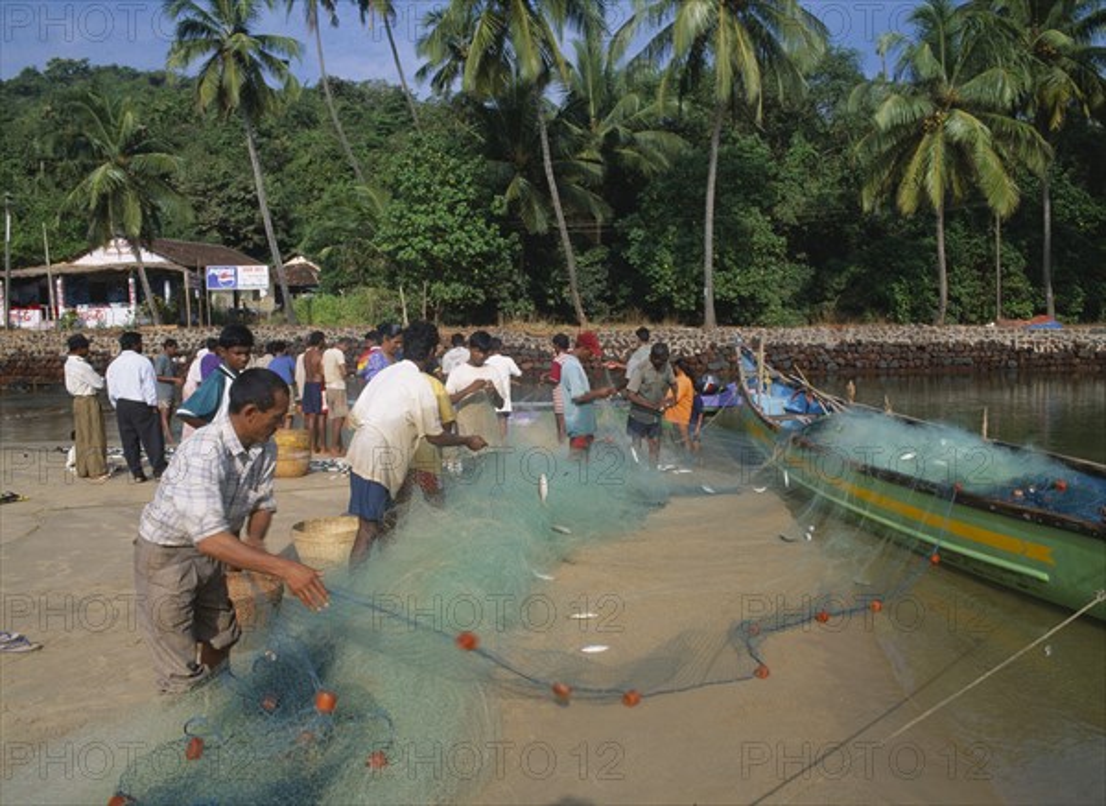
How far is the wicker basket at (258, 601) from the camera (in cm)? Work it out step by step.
Endpoints: (248, 572), (248, 630)
Actual span ≈ 30.1 cm
Span in pixels = 630 - 572 = 58 px
Focal length ≈ 960 px
Distance = focal length · actual span / span in pixels = 960 · 30.1 / 58 = 498.2 cm
